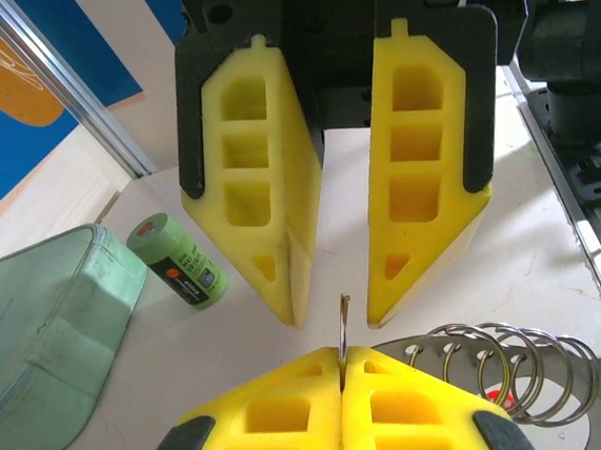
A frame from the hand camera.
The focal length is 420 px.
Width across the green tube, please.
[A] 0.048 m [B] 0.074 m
[A]
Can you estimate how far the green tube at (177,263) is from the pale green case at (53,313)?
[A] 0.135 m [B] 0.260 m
[A]
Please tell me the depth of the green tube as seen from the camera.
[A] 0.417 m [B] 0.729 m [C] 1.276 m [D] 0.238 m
[A]
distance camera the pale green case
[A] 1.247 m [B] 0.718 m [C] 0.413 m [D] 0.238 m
[C]
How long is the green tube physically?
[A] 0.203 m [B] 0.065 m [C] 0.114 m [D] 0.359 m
[C]
